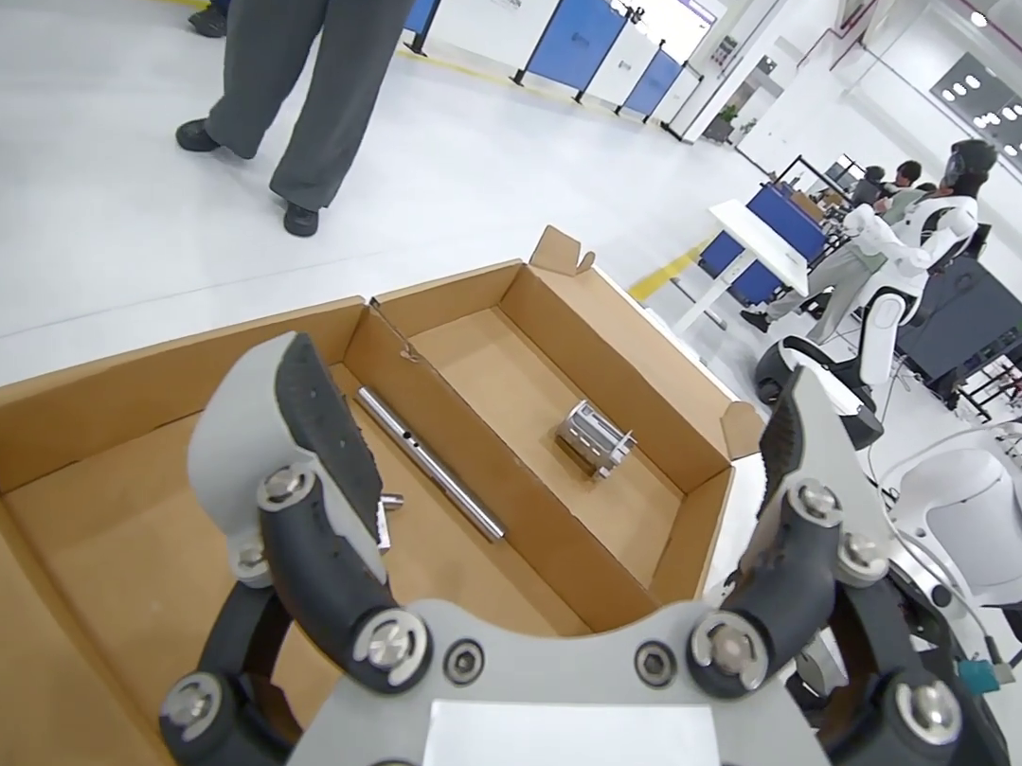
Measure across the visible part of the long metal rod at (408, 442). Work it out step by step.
Actual size ~ 15.1 cm
Edge pixels: (357, 391), (502, 538)
Size in pixels = sqrt((502 - 357)**2 + (538 - 391)**2) = 206 px
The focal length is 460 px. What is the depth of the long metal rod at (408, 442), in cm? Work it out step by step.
Depth = focal length * actual size / size in pixels = 460 * 15.1 / 206 = 33.7 cm
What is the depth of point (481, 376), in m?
0.438
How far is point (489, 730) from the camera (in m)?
0.052
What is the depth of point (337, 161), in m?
1.321
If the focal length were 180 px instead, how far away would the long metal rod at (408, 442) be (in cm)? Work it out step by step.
Depth = focal length * actual size / size in pixels = 180 * 15.1 / 206 = 13.2 cm
